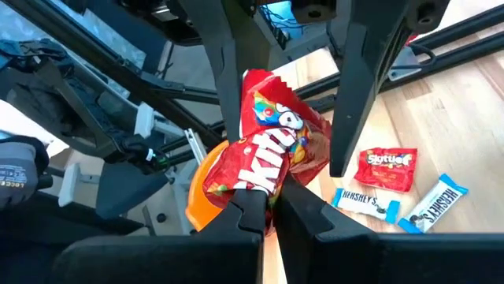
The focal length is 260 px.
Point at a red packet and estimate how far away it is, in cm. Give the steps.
Position in the image: (387, 165)
Edges: (382, 187), (389, 148)
Size in the image = sqrt((389 - 382)^2 + (187 - 148)^2) = 40 px
Physical size: about 6.5 cm
Distance = focal length * physical size / size in the image = 260 * 6.5 / 40 = 42.2 cm
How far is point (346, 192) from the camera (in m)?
0.416
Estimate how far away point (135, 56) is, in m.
2.953
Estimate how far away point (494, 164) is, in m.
0.334
